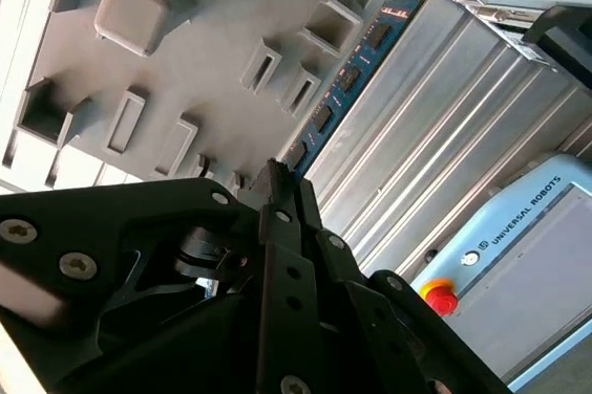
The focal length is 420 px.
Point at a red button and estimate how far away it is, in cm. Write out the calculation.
Position in the image: (441, 298)
Endpoints: (432, 288), (452, 311)
Apparent size = sqrt((452 - 432)^2 + (311 - 288)^2) = 30 px
Real size: about 3.0 cm
Depth = focal length * real size / apparent size = 420 * 3.0 / 30 = 42.0 cm
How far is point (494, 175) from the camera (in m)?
0.395
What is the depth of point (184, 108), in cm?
34.8
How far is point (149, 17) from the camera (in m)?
0.188
